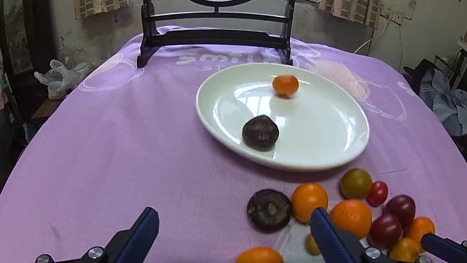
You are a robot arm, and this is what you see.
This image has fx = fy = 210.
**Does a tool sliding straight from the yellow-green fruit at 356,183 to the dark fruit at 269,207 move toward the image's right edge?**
No

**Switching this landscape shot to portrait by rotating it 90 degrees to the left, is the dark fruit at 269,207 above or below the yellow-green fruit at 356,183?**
Below

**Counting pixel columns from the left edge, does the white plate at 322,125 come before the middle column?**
No

